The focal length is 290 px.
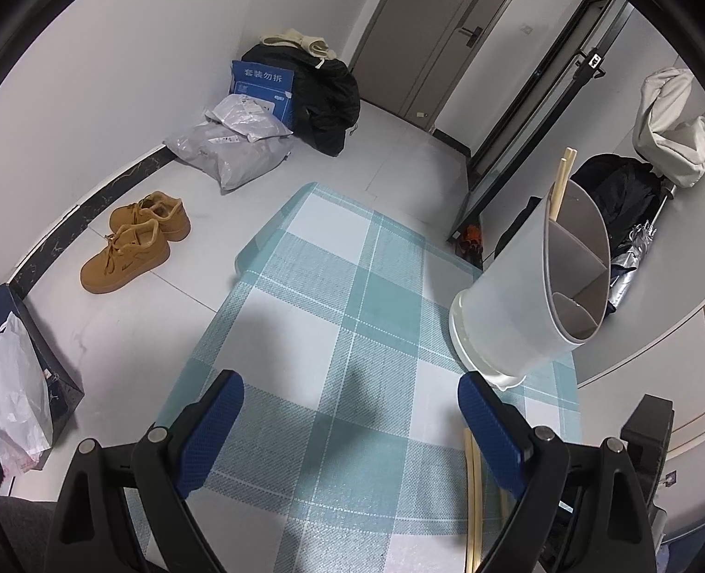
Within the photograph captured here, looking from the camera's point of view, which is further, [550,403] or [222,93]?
[222,93]

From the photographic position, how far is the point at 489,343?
0.21 m

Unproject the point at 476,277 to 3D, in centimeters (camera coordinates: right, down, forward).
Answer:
(15.8, -1.3, 33.8)

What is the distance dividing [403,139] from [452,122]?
0.65 m

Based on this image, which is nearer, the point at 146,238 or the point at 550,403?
the point at 550,403

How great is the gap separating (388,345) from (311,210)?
0.514 feet

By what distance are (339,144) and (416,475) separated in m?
1.29

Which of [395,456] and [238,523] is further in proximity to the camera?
[395,456]

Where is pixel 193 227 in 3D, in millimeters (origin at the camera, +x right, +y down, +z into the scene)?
(-458, -174, 718)

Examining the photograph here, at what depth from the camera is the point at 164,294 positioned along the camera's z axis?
580mm

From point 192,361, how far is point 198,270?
585mm

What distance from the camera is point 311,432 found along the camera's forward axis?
0.16 metres

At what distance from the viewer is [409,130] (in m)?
1.96

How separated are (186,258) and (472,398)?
0.75 m

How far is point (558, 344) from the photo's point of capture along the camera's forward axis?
0.563 feet

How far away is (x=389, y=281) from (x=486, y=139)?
85.03 inches

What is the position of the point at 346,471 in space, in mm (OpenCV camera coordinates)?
(-4, 117, 154)

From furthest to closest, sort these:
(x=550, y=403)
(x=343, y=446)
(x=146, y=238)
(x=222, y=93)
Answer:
1. (x=222, y=93)
2. (x=146, y=238)
3. (x=550, y=403)
4. (x=343, y=446)

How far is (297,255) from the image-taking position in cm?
24.2

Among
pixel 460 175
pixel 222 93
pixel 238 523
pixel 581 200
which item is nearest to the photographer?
pixel 238 523

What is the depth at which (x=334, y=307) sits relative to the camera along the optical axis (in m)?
0.23

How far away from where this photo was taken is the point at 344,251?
10.57 inches

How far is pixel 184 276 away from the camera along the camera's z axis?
0.63m
